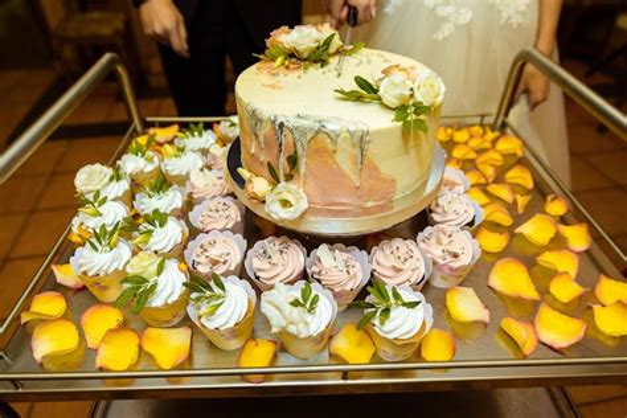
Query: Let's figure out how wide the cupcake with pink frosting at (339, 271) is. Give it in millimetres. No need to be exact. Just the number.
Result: 75
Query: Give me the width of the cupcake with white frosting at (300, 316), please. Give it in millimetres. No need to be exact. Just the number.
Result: 80
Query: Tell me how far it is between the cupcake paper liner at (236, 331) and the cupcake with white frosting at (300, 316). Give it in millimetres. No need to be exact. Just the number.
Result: 88
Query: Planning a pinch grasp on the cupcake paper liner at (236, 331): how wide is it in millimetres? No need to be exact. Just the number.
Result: 80
